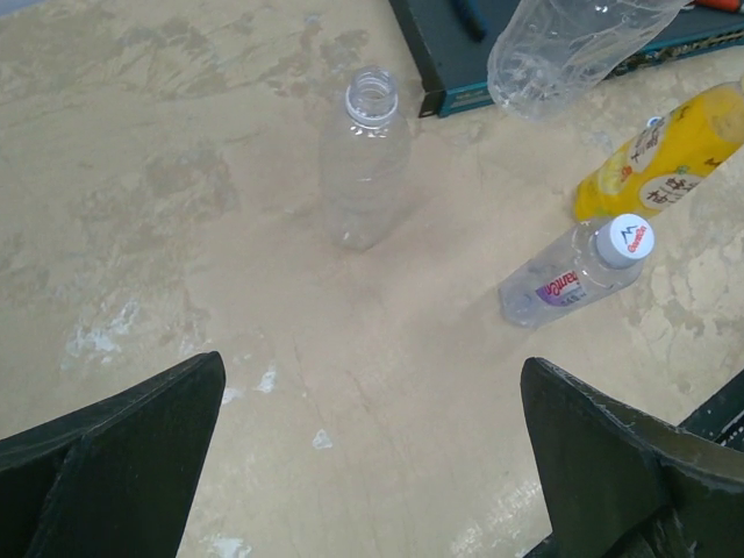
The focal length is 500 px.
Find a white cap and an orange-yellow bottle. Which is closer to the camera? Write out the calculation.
White cap: pixel (623, 237), depth ≈ 31.8 cm
Orange-yellow bottle: pixel (678, 150), depth ≈ 38.6 cm
Comparison: 31.8 < 38.6
Answer: white cap
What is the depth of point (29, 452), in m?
0.07
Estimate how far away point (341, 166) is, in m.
0.34
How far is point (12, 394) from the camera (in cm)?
40.7
